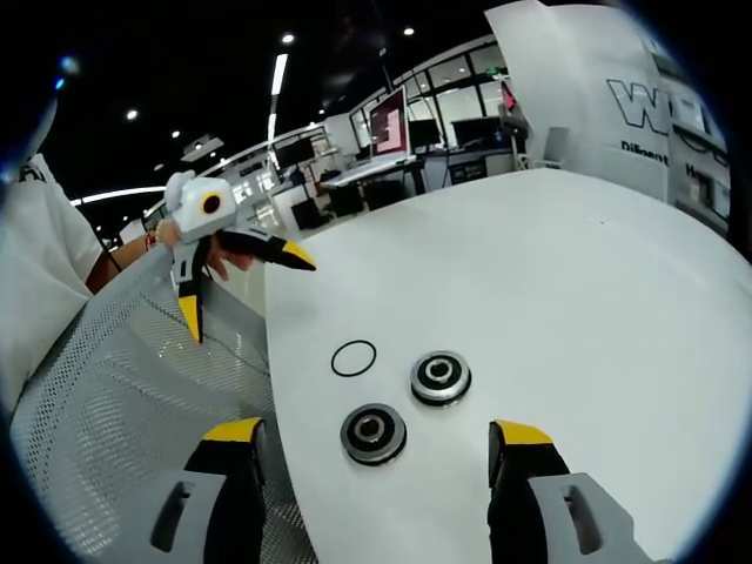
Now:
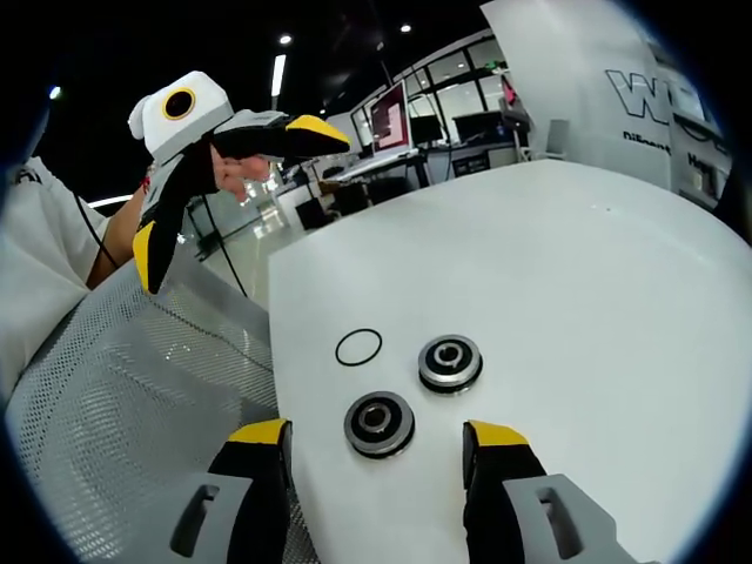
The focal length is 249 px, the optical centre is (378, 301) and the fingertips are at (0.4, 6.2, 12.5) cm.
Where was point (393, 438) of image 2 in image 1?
[387, 447]
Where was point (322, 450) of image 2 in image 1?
[319, 458]
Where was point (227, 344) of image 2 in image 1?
[217, 343]
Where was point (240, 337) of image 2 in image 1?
[232, 338]
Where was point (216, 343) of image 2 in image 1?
[208, 343]
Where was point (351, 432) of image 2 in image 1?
[348, 442]
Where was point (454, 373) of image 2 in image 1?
[444, 388]
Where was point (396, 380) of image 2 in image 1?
[389, 391]
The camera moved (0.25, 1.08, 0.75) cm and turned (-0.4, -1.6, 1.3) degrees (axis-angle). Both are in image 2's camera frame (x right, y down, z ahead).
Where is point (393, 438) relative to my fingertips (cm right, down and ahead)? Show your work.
Match in image 1: (387, 447)
Lens distortion: too large to triangulate
Depth by eye ~ 12.4 cm
Right of the camera ~ 0.9 cm
Down from the camera ~ 7.6 cm
Offset = (right, down, depth) - fingertips = (0.9, 7.6, 12.4) - (0.4, 6.2, 12.5) = (0.5, 1.4, -0.1) cm
Between the fingers? maybe
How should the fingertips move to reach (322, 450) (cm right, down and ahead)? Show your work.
Match in image 1: (319, 458)
Lens distortion: too large to triangulate
Depth by eye ~ 14.3 cm
Right of the camera ~ -3.7 cm
Down from the camera ~ 10.0 cm
Offset = (right, down, depth) - fingertips = (-3.7, 10.0, 14.3) - (0.4, 6.2, 12.5) = (-4.1, 3.8, 1.8) cm
Between the fingers? no
